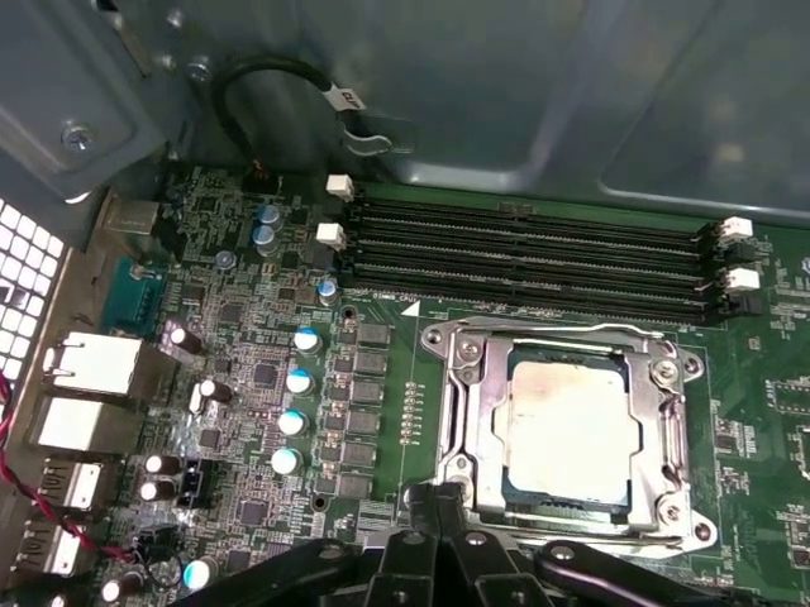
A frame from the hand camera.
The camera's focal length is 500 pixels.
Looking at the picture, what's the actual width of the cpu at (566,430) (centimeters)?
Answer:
approximately 4.9 cm
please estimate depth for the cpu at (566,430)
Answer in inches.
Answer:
approximately 6.6 in
